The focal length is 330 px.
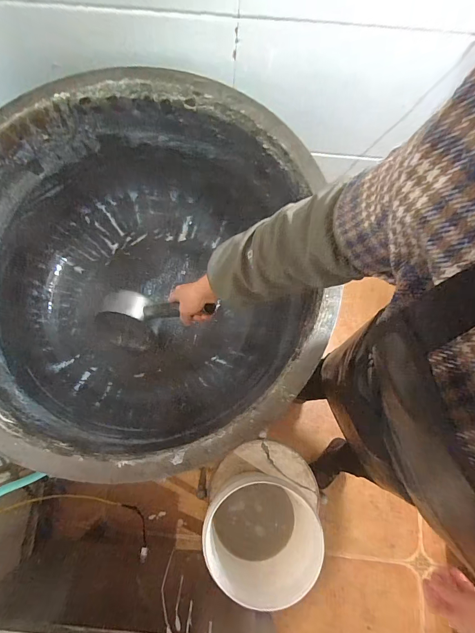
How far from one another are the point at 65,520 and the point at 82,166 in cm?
121.3

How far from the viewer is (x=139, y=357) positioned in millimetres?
849

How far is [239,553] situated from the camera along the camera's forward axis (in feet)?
2.400

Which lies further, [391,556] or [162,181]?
[391,556]

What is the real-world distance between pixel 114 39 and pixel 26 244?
48.1cm

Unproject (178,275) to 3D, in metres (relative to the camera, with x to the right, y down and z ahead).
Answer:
(-0.177, -0.110, 0.928)

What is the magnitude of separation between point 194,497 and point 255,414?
88.9 cm

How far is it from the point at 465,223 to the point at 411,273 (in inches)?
2.23

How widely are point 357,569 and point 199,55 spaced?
5.408 ft

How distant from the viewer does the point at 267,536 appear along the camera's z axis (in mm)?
744

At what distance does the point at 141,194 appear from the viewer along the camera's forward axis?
0.905 m

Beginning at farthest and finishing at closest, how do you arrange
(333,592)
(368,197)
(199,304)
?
(333,592), (199,304), (368,197)

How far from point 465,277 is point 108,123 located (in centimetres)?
81.7

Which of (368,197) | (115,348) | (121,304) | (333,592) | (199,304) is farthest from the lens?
(333,592)

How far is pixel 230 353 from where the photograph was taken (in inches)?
33.46

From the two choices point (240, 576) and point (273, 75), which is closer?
point (240, 576)

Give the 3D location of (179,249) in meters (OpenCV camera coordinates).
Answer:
(-0.177, -0.185, 0.953)

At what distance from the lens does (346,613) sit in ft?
3.745

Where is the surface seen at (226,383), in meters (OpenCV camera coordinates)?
(-0.035, 0.170, 0.787)

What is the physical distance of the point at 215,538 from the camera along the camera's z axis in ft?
2.443

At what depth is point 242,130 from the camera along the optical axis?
2.386 feet

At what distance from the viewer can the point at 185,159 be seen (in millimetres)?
837

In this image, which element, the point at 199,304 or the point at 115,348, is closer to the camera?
the point at 199,304
